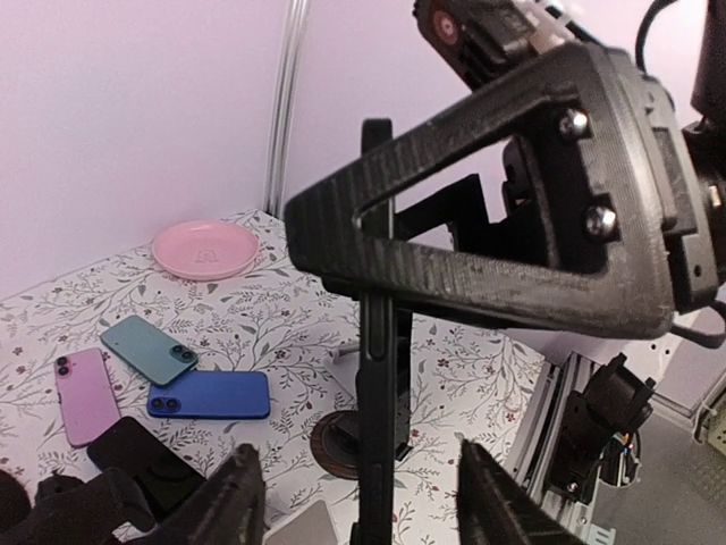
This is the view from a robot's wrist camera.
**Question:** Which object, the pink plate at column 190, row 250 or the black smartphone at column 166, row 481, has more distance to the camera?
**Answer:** pink plate

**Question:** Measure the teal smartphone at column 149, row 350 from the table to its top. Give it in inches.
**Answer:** 0.7

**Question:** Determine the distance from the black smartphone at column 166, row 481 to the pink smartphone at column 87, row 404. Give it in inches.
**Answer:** 5.6

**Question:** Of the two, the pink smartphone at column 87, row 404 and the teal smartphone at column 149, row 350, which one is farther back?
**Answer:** teal smartphone

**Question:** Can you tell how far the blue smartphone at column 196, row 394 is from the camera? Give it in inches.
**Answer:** 16.2

